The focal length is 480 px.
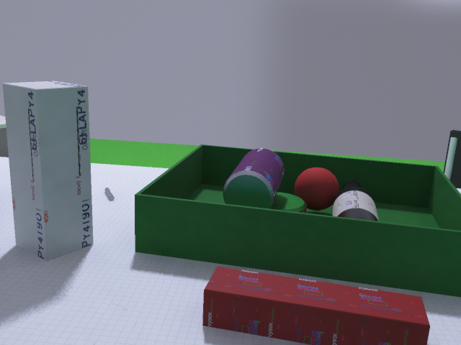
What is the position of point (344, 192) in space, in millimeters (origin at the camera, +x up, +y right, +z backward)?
(-29, 160, -675)

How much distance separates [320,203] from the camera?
0.707m

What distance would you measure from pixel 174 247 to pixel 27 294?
0.171 m

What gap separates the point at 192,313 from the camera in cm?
47.0

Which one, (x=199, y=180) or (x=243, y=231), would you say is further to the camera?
(x=199, y=180)

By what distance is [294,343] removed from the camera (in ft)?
1.414

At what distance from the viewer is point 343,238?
1.754 ft

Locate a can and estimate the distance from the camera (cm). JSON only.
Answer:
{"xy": [255, 180], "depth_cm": 60.0}

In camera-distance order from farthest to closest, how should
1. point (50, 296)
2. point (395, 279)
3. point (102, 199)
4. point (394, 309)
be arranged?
point (102, 199) → point (395, 279) → point (50, 296) → point (394, 309)

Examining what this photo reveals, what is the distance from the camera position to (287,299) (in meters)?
0.429

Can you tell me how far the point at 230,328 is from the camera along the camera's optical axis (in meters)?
0.444

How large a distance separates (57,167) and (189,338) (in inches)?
9.89

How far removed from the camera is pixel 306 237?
1.783ft

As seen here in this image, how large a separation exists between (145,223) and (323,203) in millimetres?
273

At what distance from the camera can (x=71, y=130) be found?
0.551 meters

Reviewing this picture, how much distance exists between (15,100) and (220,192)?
385 mm

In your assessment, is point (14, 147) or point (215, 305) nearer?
point (215, 305)

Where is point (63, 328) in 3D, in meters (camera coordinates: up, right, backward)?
(-0.142, -0.151, -0.436)
